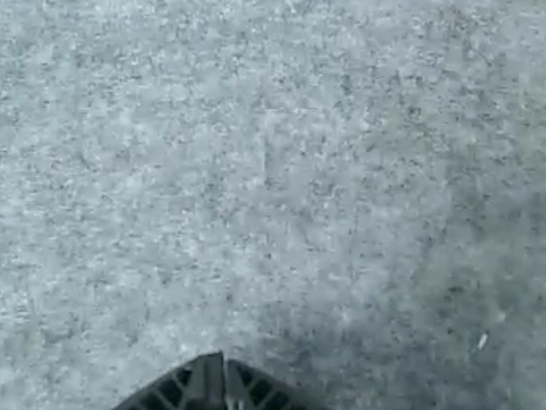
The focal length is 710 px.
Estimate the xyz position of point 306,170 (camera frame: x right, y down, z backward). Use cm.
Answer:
(0.9, -0.9, -18.4)

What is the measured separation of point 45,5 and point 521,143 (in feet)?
0.45

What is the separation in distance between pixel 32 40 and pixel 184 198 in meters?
0.07

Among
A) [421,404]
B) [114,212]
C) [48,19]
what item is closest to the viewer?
[421,404]

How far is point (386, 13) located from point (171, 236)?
3.47 inches

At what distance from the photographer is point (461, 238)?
175 mm

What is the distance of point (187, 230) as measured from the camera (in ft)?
0.58

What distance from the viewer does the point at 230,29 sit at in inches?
8.05

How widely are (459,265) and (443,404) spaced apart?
0.111 feet

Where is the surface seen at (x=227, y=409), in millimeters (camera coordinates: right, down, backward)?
(-7, 33, -115)

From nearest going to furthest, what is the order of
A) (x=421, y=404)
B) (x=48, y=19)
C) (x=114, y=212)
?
(x=421, y=404), (x=114, y=212), (x=48, y=19)

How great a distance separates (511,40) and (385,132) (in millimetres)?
45

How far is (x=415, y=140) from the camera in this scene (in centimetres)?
18.7

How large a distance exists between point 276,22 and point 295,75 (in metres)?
0.02

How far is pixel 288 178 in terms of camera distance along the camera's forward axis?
18.3 centimetres

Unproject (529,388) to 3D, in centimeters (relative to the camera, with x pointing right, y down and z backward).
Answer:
(5.8, 4.1, -15.9)

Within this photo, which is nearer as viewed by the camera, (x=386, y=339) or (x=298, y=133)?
(x=386, y=339)

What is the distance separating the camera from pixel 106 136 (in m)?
0.19

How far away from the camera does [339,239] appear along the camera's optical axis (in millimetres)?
176

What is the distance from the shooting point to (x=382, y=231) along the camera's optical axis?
176mm

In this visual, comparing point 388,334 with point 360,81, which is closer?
point 388,334

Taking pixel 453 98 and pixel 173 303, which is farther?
pixel 453 98

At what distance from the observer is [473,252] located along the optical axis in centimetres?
17.3
